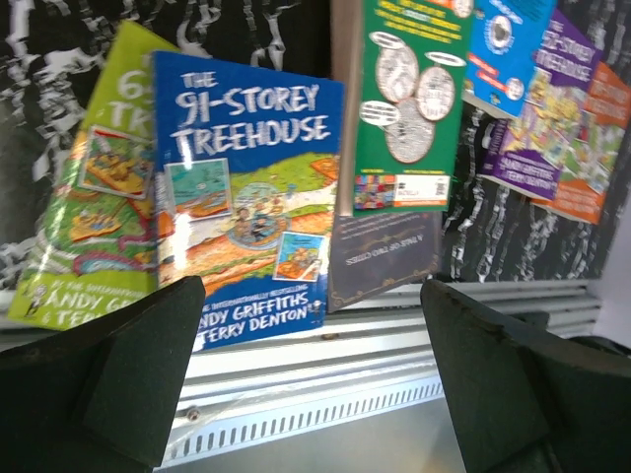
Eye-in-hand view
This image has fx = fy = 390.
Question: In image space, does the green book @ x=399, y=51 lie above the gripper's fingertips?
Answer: yes

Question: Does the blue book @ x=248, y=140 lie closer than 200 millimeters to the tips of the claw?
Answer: yes

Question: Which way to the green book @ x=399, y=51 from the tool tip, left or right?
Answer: right

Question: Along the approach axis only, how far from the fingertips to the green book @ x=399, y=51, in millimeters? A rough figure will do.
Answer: 230 millimeters

